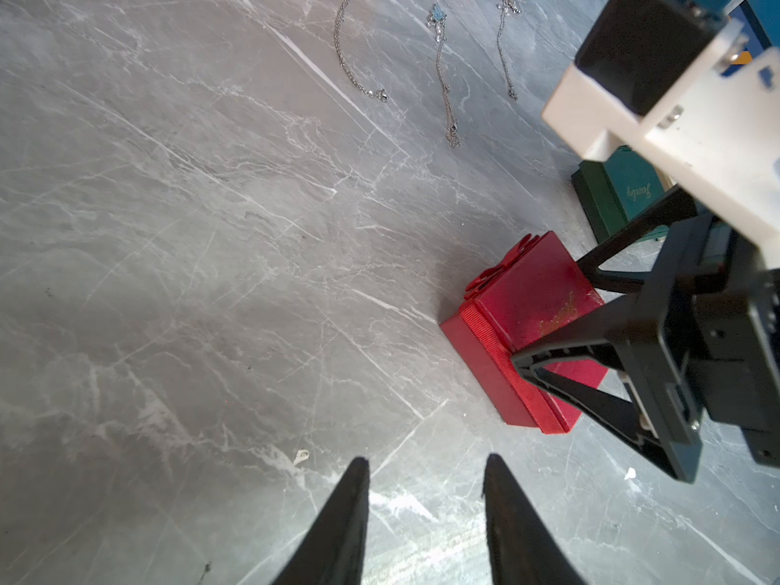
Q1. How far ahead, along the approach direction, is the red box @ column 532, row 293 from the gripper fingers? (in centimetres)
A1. Roughly 11.2 centimetres

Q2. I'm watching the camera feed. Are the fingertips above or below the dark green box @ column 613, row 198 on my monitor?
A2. Below

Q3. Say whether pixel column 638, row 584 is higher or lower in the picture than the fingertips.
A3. Lower

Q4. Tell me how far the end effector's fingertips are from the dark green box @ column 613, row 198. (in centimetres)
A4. Roughly 29.5 centimetres

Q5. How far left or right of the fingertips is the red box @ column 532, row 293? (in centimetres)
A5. 6.2 centimetres to the right

